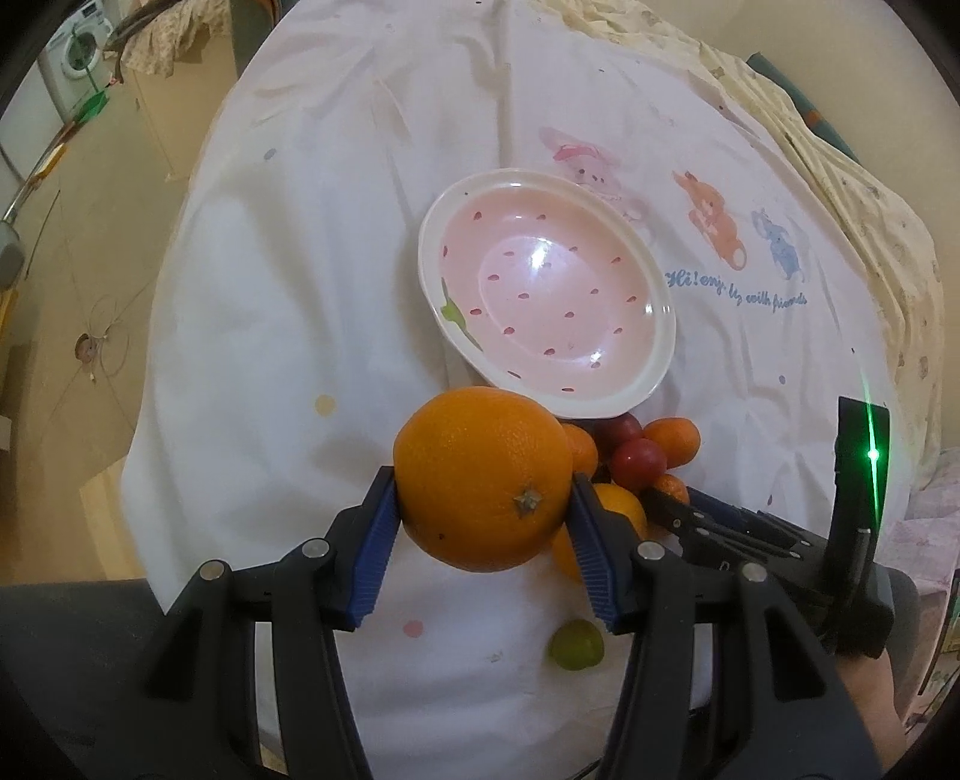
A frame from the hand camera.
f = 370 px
> If the image were rotated by four quarter turns, would the white cloth at (288, 299) sit on the right or left?
left
> Photographed from the same distance, which would take up fewer pixels in the image, the pink strawberry-pattern plate at (545, 288) or the large orange at (481, 459)?
the large orange
